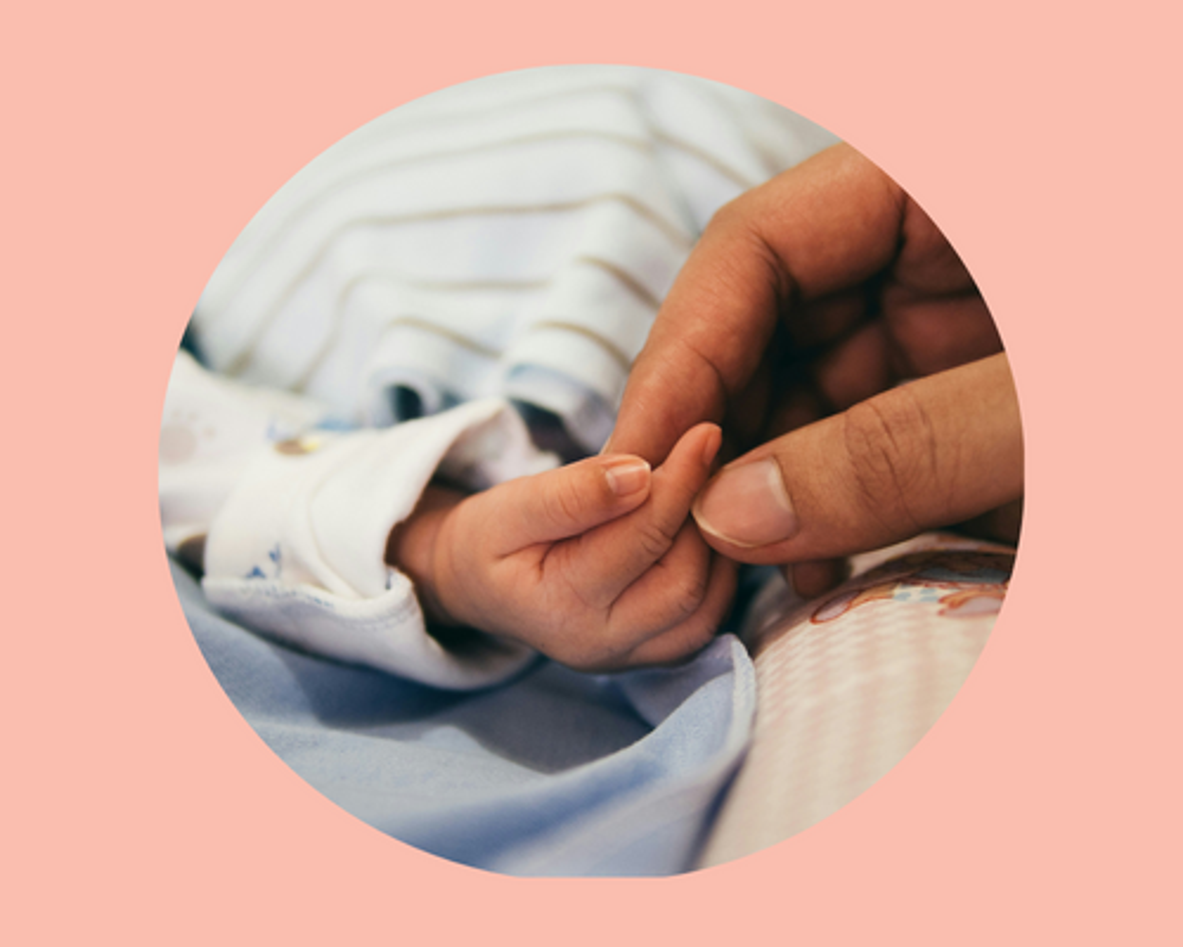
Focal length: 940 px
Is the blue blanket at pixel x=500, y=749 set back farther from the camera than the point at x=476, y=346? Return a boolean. false
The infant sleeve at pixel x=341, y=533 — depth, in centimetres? 17.7
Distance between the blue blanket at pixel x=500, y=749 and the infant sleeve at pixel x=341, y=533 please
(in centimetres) 5.0
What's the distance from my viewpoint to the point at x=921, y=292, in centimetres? 17.3
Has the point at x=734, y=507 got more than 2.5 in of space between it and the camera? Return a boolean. true
